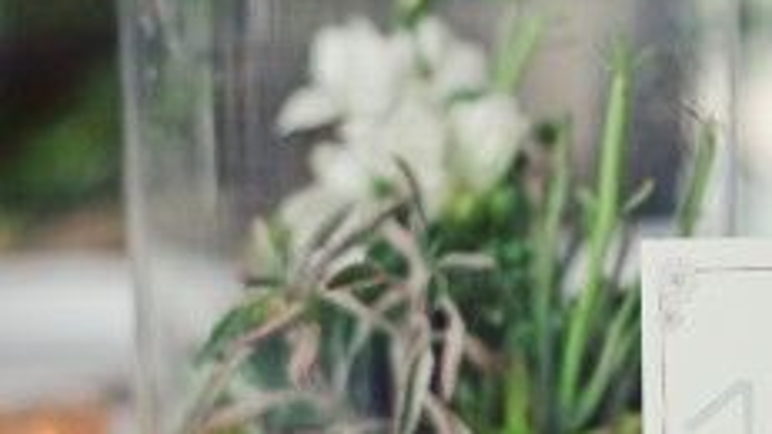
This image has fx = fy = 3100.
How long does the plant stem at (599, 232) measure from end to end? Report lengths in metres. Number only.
0.106
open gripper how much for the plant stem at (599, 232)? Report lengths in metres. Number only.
0.007
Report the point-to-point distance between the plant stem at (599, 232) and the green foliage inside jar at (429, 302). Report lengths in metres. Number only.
0.053
